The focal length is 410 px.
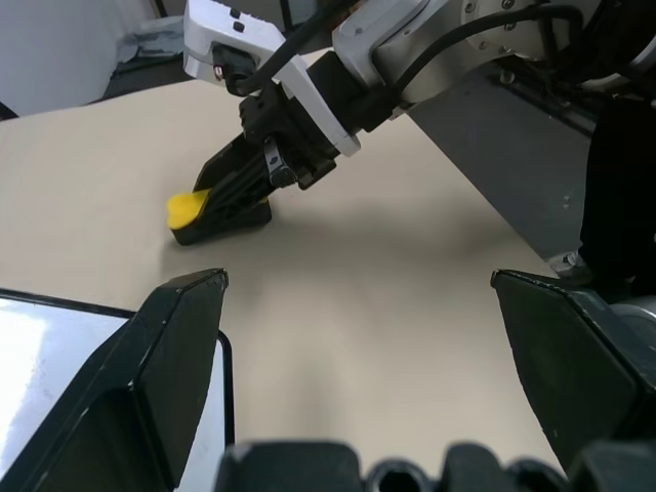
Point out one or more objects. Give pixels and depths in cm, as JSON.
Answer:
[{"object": "eraser", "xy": [190, 210], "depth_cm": 28.2}]

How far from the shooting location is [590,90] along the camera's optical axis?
246 mm

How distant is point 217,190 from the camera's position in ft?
0.882

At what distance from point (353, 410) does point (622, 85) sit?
0.242 meters

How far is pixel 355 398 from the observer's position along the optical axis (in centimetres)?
20.6

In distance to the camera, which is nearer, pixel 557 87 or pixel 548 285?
pixel 548 285

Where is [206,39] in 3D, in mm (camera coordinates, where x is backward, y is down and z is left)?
(-195, -102, 59)

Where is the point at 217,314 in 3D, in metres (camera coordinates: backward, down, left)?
(-0.100, 0.016, 0.027)

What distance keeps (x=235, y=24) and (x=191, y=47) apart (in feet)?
0.084

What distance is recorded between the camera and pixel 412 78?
21.9cm

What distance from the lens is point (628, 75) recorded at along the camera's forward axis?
21.9 cm

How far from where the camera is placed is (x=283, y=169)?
0.234 metres

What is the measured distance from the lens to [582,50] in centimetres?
21.7

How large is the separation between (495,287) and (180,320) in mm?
79

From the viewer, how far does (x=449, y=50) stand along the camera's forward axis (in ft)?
0.706

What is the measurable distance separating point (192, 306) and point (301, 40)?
15.1cm

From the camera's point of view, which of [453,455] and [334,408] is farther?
[334,408]

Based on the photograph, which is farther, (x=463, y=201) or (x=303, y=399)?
(x=463, y=201)
